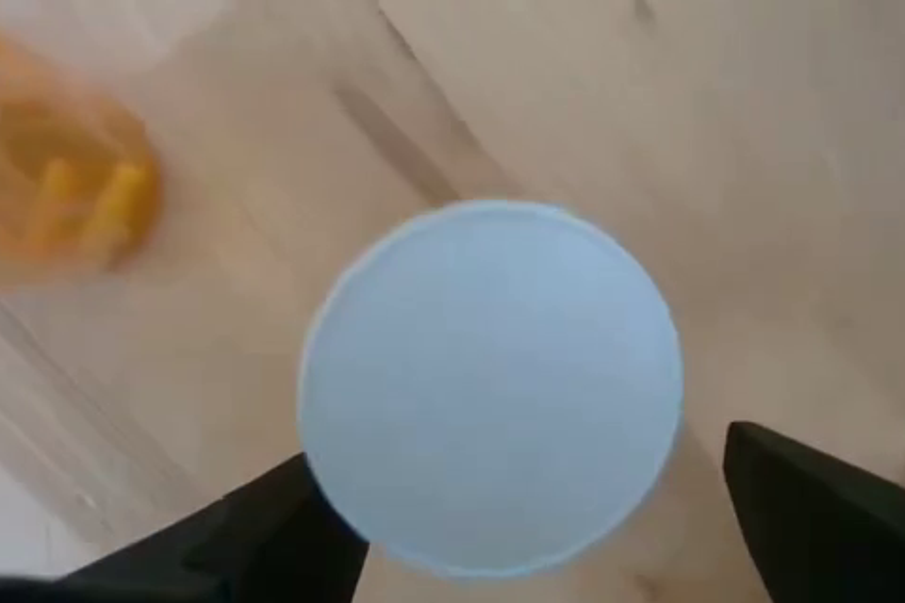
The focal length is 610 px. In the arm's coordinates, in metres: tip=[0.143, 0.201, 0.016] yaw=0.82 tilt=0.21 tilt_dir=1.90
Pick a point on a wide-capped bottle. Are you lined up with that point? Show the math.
Wide-capped bottle: at (491, 385)
Going straight down, the gripper lands at: (565, 445)
Error right in the picture: about -0.016 m
Error up in the picture: about 0.020 m
Picture right, in the arm's axes = (cos(yaw), sin(yaw)) = (cos(0.82), sin(0.82)) = (0.682, 0.731)
Picture up, in the arm's axes = (-sin(yaw), cos(yaw)) = (-0.731, 0.682)
Move = error right * picture right + error up * picture up = -0.016 * (0.682, 0.731) + 0.020 * (-0.731, 0.682) = (-0.026, 0.002) m
Goal = tip + move = (0.143, 0.201) + (-0.026, 0.002) = (0.117, 0.203) m
Distance to move = sqrt((-0.026)^2 + 0.002^2) = 0.026 m
Lined up (within 0.02 m)? 0.026 >= 0.02, so no
